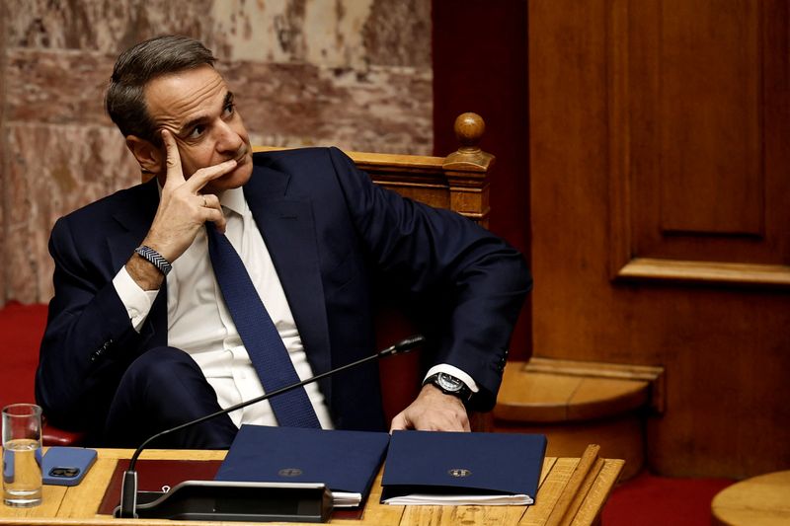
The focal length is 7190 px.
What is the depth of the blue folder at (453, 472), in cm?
1067.0
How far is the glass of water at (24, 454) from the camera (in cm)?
1063.6
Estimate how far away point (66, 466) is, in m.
10.76
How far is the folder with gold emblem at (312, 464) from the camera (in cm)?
1072.7
